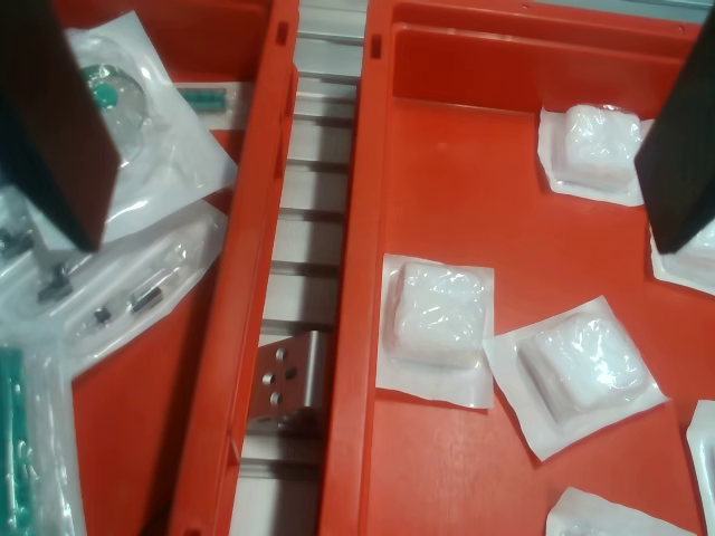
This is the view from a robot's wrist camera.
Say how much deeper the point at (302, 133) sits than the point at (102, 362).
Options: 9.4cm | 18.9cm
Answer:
9.4cm
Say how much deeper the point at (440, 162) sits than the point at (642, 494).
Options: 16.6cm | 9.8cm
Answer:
9.8cm
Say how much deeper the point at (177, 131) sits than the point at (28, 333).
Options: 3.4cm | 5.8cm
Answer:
5.8cm
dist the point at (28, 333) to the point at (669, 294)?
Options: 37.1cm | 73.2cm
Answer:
37.1cm
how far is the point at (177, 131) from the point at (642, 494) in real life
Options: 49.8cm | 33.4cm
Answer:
33.4cm
